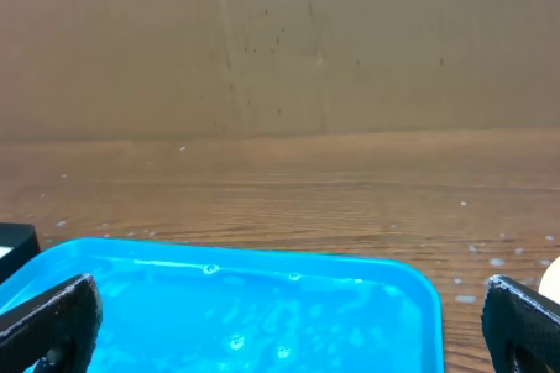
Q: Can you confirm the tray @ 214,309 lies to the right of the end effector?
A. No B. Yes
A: A
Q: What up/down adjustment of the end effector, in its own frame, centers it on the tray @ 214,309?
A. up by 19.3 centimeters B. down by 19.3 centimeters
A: B
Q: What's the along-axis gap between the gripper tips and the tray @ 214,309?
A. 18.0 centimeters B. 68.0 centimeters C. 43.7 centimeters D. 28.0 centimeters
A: A
